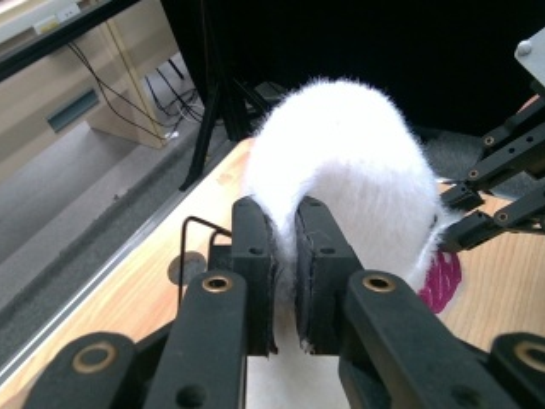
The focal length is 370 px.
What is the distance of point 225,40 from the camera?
126.1 cm

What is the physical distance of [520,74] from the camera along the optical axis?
1120 millimetres

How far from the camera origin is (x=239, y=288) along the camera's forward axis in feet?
0.227

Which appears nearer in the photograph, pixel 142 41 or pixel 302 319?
pixel 302 319

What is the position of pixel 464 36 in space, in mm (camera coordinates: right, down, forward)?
(555, -490, 1126)

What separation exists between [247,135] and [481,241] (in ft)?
4.486

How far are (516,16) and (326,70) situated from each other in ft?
2.004

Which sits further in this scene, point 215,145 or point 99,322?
point 215,145

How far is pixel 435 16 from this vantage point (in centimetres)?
112.9

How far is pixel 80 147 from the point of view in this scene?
1.772 meters

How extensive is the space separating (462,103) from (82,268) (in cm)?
139.7

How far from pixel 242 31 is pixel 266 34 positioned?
0.351 ft

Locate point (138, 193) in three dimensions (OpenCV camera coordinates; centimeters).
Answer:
(-54.5, -4.5, 146.2)

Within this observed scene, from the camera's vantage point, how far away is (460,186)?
0.246m

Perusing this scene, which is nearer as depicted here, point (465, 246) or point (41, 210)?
point (465, 246)

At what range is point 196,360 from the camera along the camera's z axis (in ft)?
0.171

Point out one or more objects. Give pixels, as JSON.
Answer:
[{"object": "white fur", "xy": [355, 161]}]

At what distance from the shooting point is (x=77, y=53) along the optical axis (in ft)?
3.953
